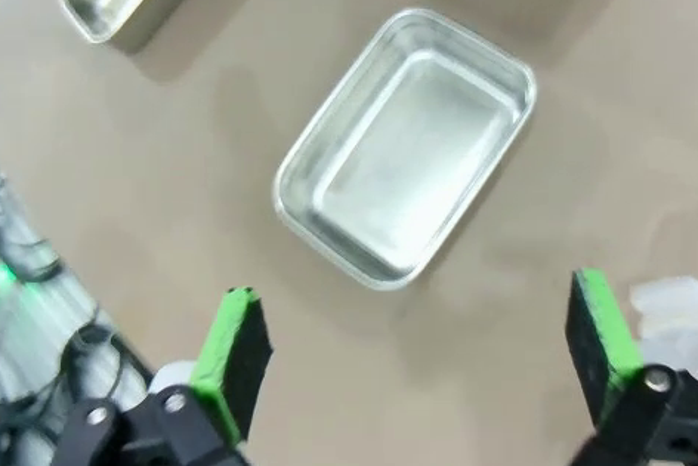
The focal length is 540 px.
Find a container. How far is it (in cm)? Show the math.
Location: (422, 119)
Endpoints: (324, 255), (478, 38)
Apparent size = √((478 - 324)² + (255 - 38)²) = 266 px
True size ≈ 19.6 cm
Depth = focal length · true size / apparent size = 540 · 19.6 / 266 = 39.8 cm
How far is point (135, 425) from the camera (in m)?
0.088
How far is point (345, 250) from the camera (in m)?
0.395
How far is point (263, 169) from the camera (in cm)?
45.0
